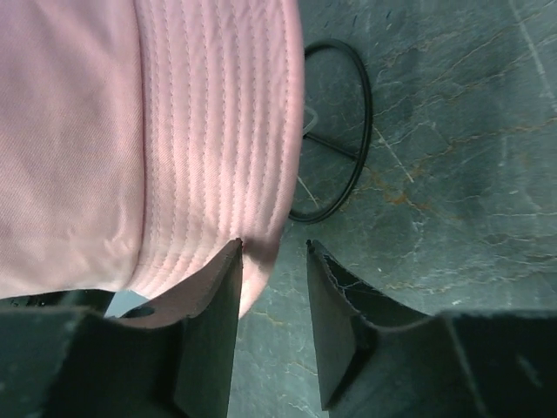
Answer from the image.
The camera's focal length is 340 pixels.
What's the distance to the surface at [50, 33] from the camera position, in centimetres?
11.0 centimetres.
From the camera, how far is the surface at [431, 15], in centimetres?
18.0 centimetres.
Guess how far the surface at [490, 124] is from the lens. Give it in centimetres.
15.2 centimetres.
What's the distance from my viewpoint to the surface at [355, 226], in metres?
0.228 metres.
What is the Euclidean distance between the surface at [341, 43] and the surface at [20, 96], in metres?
0.201 metres.
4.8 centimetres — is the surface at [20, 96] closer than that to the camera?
No.
